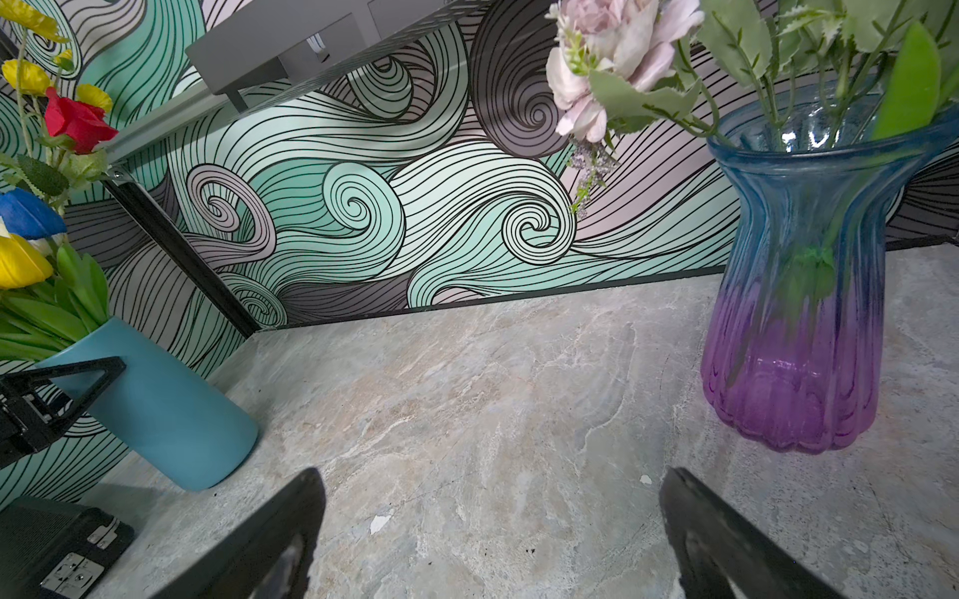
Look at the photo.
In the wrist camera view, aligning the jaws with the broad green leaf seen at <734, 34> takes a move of 14.1 cm right and 12.8 cm up.
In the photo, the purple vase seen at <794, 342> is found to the right of the gripper.
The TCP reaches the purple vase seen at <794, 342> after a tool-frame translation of 19.9 cm right, 3.6 cm down and 12.4 cm forward.
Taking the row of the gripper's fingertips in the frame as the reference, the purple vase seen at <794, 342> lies above it.
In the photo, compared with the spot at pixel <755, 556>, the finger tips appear higher.
